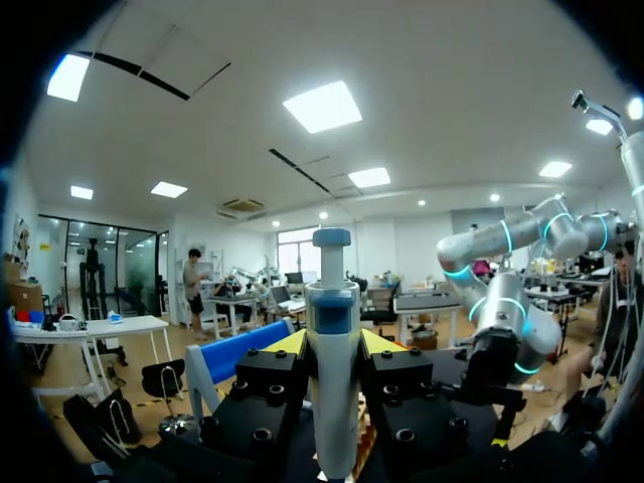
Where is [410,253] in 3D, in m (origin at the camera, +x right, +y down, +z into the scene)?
(1.957, 0.021, 5.198)

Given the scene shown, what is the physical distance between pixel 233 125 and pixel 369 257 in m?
4.514

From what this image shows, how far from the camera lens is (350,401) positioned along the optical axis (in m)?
0.077

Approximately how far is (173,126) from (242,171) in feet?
4.492

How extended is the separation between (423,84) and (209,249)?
519.3 cm

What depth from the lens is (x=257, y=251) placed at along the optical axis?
6.132 metres

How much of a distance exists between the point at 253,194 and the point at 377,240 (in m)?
3.302

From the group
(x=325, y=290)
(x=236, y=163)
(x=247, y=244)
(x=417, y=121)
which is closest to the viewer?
(x=325, y=290)

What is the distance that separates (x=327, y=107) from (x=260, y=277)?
7.880ft

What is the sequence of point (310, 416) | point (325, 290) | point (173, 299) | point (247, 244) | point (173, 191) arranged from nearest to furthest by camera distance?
point (325, 290)
point (310, 416)
point (173, 191)
point (173, 299)
point (247, 244)

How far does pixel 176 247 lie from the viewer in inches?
150.07

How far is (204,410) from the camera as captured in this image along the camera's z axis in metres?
1.170

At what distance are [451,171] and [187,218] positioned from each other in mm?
5529

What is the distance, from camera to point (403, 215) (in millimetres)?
5331

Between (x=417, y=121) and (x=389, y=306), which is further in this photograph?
(x=389, y=306)

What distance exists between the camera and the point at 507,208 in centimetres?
436.6

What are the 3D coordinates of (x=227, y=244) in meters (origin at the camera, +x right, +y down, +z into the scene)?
(-2.748, -0.216, 5.131)

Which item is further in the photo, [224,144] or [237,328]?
[237,328]

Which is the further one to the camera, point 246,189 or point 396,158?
point 246,189

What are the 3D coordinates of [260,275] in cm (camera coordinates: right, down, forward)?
(-108.4, 34.2, 305.3)

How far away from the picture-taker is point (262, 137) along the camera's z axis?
6.841 feet

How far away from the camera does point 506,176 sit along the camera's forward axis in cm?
288.6

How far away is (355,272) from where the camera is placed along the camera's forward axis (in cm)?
563.8
